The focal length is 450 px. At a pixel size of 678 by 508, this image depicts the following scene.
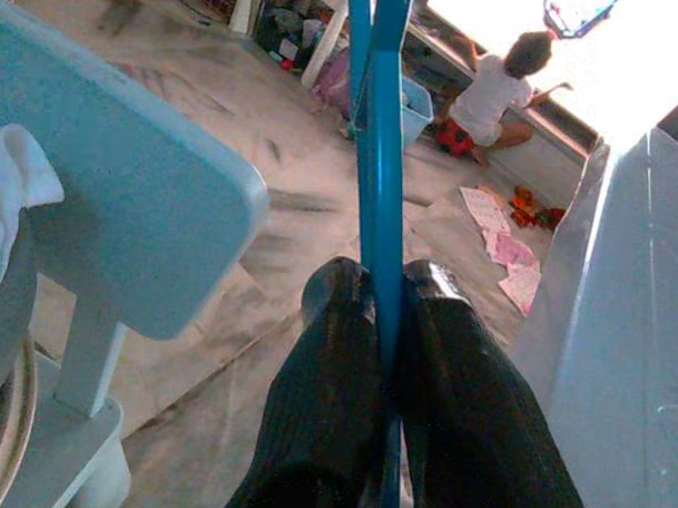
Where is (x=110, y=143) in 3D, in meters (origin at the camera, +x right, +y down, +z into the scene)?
(-0.156, -0.076, 0.304)

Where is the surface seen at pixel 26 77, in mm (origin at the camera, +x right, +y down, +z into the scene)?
(-211, -119, 301)

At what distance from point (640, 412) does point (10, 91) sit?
15.82 inches

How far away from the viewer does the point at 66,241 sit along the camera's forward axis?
35.3cm

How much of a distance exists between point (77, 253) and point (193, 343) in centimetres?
59.3

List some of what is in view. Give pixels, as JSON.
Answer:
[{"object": "person", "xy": [491, 95]}]

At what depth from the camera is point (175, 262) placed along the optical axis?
1.094 feet

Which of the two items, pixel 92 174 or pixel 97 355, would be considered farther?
pixel 97 355

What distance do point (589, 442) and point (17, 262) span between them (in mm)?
281

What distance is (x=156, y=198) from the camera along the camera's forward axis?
31.2 cm

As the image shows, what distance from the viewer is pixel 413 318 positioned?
0.248 feet

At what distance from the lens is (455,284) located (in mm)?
84

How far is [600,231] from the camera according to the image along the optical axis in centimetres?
25.5

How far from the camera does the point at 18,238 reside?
25.2cm

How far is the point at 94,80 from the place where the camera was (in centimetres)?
29.3

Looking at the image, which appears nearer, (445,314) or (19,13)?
(445,314)

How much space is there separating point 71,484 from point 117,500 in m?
0.271

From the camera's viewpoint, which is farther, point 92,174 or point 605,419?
point 92,174
